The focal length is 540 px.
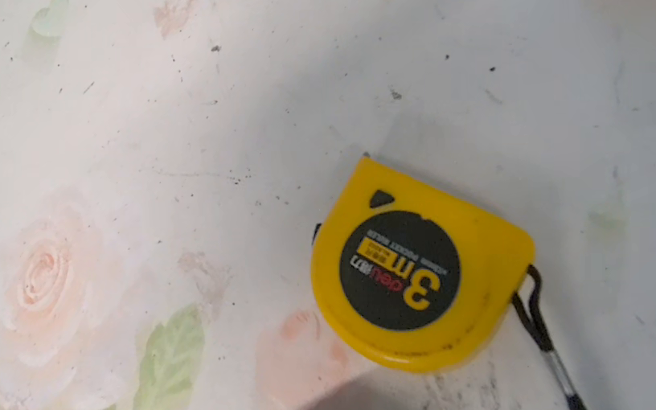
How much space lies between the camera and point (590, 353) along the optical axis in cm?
18.8

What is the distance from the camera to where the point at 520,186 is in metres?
0.204

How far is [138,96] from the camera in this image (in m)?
0.268

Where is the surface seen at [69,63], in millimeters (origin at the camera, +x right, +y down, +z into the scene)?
(-153, -78, 293)

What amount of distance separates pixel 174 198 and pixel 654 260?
0.171 m

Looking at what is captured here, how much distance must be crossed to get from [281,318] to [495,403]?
0.240 ft

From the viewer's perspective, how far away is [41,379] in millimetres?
247

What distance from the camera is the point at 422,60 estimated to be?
224 mm

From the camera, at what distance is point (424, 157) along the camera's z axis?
215mm

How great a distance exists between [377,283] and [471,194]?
0.161ft

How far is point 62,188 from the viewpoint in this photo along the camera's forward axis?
0.891 ft

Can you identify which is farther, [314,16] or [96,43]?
[96,43]

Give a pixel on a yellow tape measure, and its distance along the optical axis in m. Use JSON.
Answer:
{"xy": [416, 281], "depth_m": 0.179}

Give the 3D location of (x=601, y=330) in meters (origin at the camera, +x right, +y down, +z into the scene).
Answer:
(0.074, 0.033, 0.188)

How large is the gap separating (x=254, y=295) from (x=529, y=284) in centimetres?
9.5

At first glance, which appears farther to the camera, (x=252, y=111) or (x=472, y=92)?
(x=252, y=111)

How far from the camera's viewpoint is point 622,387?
18.4cm

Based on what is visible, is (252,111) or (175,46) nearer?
(252,111)
